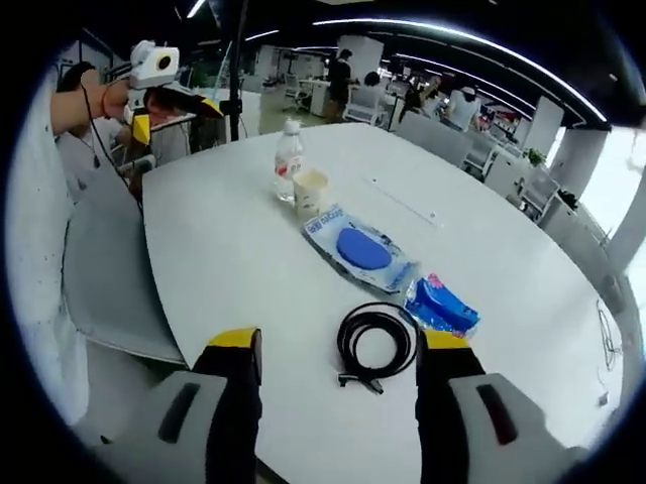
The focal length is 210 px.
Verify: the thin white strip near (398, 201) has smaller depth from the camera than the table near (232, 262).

no

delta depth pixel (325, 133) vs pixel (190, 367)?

about 27.2 inches

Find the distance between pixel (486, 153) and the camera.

about 84.2 inches

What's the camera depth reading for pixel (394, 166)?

about 28.3 inches

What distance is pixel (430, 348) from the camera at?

about 3.1 inches

